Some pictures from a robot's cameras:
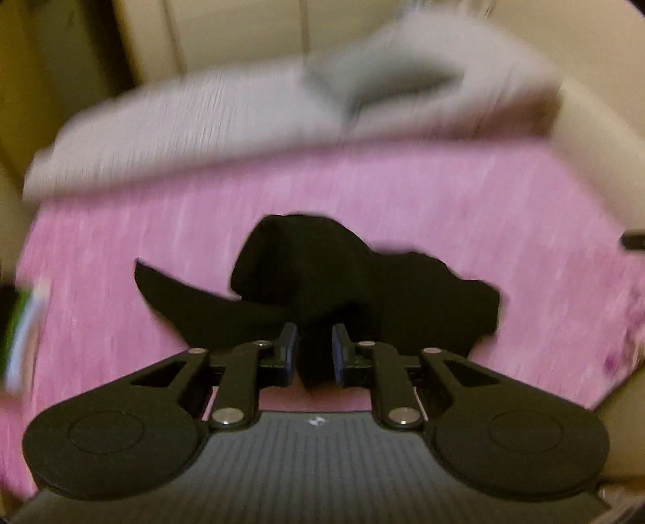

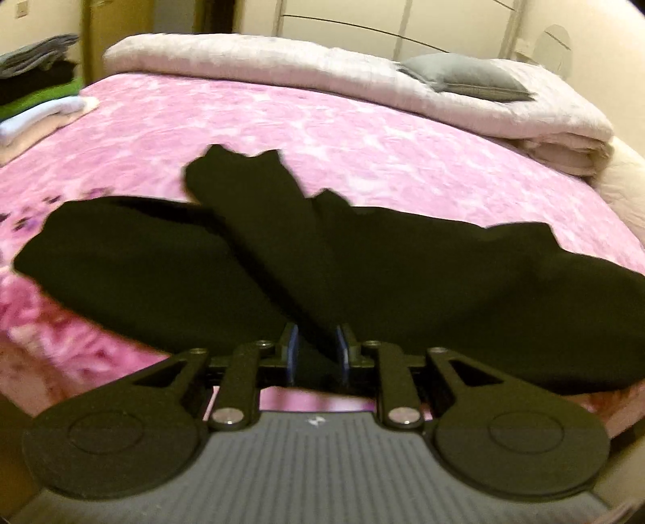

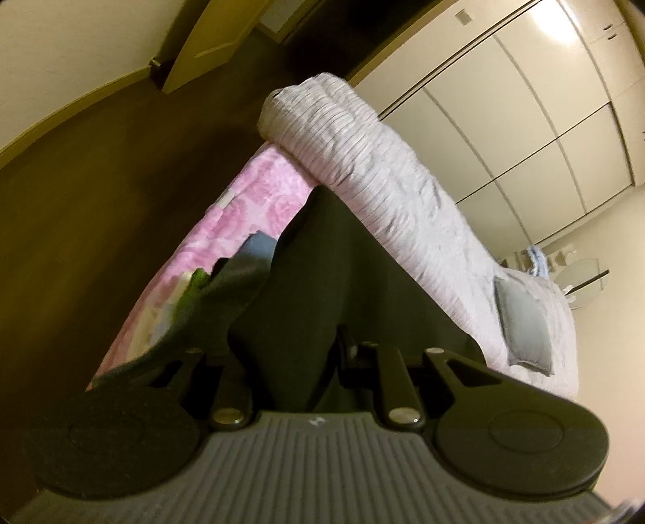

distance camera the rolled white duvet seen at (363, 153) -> 70.0 centimetres
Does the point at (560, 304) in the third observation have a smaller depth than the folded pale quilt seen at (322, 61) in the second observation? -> nope
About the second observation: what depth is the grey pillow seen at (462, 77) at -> 67.8 centimetres
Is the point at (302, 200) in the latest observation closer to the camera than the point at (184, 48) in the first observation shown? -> yep
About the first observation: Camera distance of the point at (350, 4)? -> 110.9 centimetres
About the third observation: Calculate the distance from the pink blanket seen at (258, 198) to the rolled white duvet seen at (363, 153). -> 28.7 centimetres
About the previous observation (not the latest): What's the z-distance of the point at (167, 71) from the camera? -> 76.4 centimetres
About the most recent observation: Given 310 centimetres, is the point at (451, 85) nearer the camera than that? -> yep
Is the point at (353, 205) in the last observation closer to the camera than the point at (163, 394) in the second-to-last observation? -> nope
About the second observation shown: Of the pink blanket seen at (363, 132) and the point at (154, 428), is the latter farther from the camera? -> nope
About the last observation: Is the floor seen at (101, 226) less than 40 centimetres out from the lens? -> nope
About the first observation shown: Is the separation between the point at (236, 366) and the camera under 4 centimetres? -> nope
